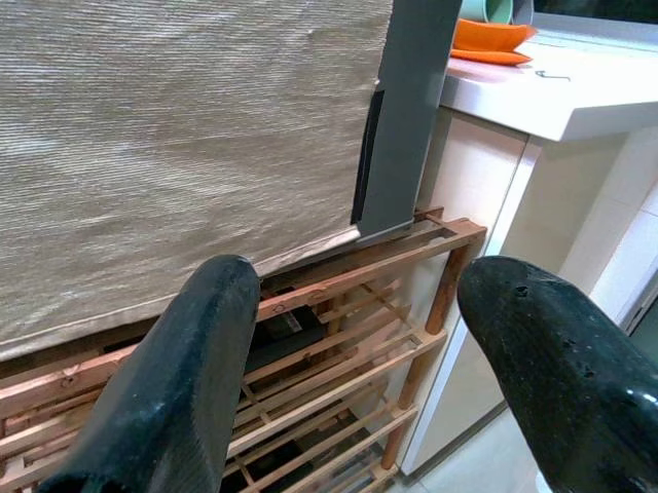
**Does point <260, 100> lie farther from the camera than point <149, 65>?
A) Yes B) No**
A

**What distance separates point <264, 55> from the camera?
A) 13.9 cm B) 25.1 cm**
B

**how far point <292, 129> from point <454, 224>
A) 20.3 cm B) 40.8 cm C) 14.3 cm D) 28.8 cm**
D

**please estimate depth for point <292, 129>
A) 94.9 cm B) 172.2 cm C) 52.3 cm D) 28.8 cm**
D

**How much extra distance from the camera does point <451, 455> have compared with point <136, 228>?
A) 120.9 cm B) 62.5 cm**
B

